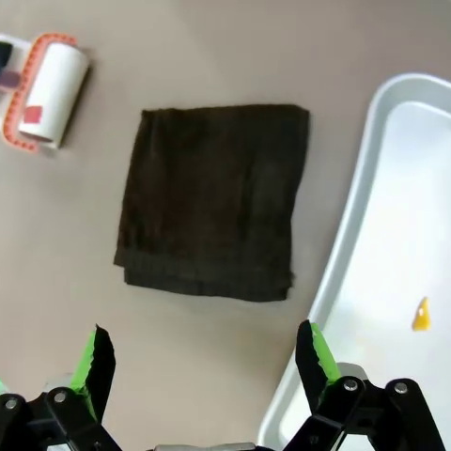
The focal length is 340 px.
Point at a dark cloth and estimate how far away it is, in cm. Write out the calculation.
Position in the image: (214, 197)
Opposite edges: (200, 295), (222, 107)
Span in pixels = √((222 - 200)² + (295 - 107)²) = 189 px
Real span ≈ 16.6 cm
Depth = focal length · real span / span in pixels = 340 · 16.6 / 189 = 29.9 cm
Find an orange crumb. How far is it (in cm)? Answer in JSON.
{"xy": [423, 315], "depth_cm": 22.5}
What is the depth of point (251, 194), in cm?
27.5
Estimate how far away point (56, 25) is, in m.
0.390
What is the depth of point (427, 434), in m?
0.060
